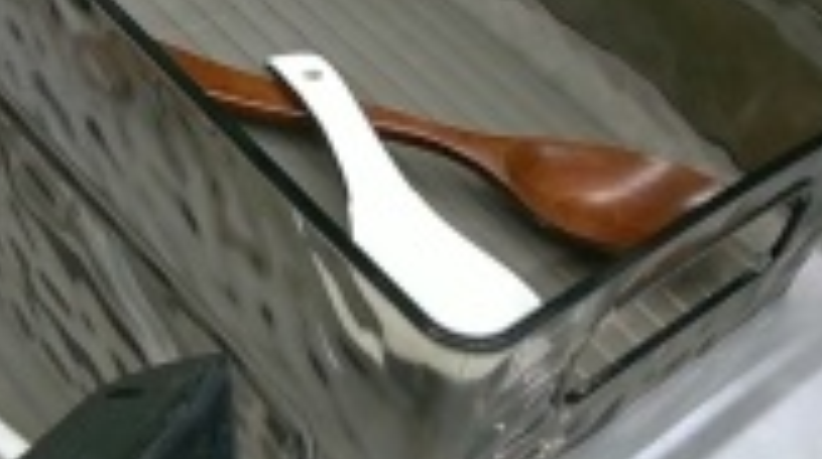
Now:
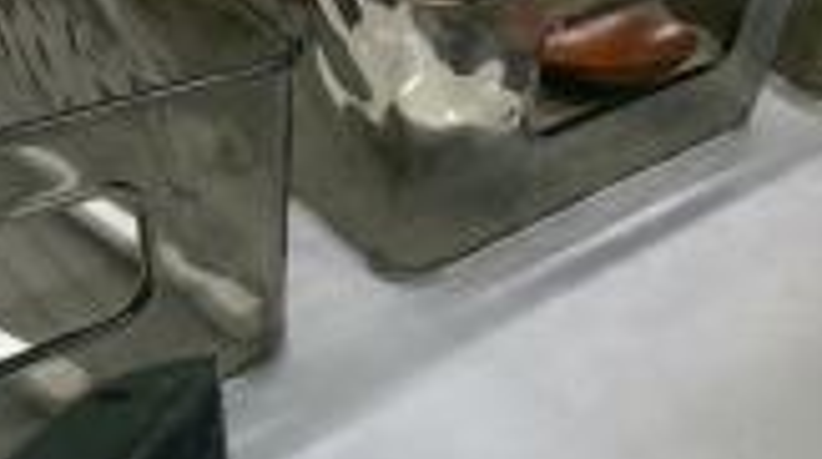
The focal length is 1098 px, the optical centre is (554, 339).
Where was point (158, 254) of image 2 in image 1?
out of view
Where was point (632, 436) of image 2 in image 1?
out of view
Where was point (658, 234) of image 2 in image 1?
out of view
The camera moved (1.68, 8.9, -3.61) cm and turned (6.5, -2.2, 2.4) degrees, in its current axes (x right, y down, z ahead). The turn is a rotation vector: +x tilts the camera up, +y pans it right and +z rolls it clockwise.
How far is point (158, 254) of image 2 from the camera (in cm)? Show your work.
Same point in image 1: out of view, so can't triangulate
Depth ≈ 19.8 cm
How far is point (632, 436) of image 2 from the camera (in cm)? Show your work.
Same point in image 1: out of view, so can't triangulate
Depth ≈ 24.5 cm
